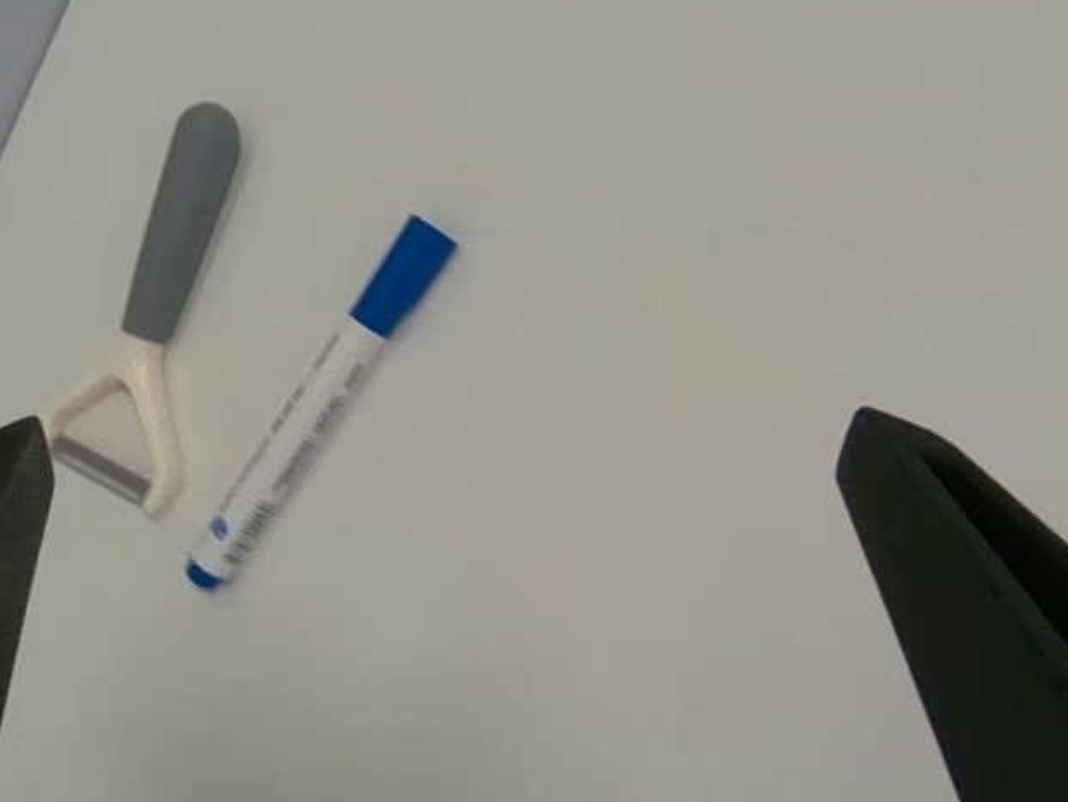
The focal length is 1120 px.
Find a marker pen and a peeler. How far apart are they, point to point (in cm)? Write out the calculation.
Marker pen: at (322, 398), depth ≈ 37.1 cm
Peeler: at (152, 322), depth ≈ 40.4 cm
Difference in the image plane ≈ 7.0 cm
Depth difference = 40.4 - 37.1 = 3.3 cm
Total distance = √(difference in the image plane² + depth difference²) = √(7.0² + 3.3²) = 7.7 cm
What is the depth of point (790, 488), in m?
0.315
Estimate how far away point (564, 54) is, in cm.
34.9
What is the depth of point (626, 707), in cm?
33.5
